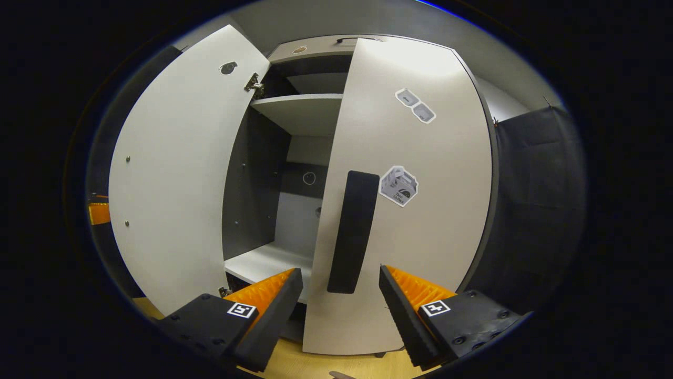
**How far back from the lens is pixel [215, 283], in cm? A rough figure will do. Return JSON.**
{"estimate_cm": 25}

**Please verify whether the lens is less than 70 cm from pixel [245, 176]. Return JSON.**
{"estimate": true}

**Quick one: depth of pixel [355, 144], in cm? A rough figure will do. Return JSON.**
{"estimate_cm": 18}

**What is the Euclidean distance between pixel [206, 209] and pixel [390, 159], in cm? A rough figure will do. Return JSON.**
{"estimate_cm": 33}

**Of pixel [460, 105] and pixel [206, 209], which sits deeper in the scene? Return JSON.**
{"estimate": "pixel [206, 209]"}

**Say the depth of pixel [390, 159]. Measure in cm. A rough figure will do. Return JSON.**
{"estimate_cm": 18}

